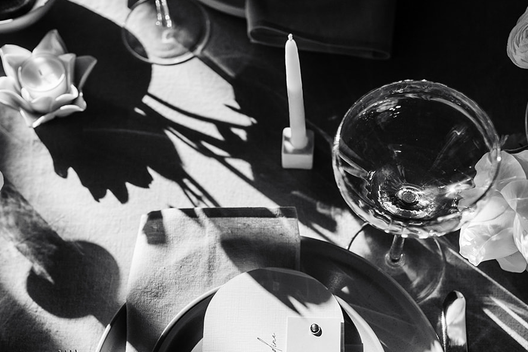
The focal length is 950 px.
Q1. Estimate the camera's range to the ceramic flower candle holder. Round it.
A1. 32 inches

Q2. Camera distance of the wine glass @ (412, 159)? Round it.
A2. 29 inches

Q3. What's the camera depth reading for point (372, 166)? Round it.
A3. 28 inches

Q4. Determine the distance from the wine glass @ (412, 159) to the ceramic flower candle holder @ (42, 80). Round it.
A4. 13 inches

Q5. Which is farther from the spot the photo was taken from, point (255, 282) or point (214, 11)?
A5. point (214, 11)

